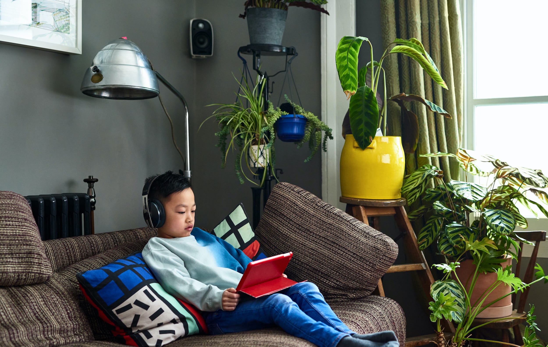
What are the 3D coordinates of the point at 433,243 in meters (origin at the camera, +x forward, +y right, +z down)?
(2.22, 0.81, 0.35)

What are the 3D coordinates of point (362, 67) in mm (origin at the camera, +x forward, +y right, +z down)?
(2211, 446, -536)

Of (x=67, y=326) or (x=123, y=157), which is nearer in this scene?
(x=67, y=326)

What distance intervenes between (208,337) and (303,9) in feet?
6.39

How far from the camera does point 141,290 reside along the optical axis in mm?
1277

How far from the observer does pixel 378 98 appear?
2.05m

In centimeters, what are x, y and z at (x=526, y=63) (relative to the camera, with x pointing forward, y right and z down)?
(230, 133, -58)

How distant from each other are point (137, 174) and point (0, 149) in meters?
0.73

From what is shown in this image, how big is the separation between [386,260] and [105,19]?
181 cm

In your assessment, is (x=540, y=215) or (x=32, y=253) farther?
(x=540, y=215)

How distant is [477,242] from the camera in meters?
1.72

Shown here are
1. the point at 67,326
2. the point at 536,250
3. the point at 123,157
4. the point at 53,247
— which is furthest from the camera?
the point at 123,157

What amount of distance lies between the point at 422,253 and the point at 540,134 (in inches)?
38.5

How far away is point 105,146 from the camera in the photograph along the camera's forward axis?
7.39 ft

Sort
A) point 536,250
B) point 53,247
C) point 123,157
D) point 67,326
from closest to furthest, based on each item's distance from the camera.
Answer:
1. point 67,326
2. point 53,247
3. point 536,250
4. point 123,157

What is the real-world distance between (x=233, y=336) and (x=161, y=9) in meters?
2.02

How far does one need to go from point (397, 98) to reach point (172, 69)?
1.37 metres

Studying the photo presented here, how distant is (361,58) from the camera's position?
8.04 ft

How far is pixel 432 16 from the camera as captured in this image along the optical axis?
7.22 ft

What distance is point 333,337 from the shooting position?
116cm

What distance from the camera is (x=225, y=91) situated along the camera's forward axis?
276cm

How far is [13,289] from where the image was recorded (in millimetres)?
1271
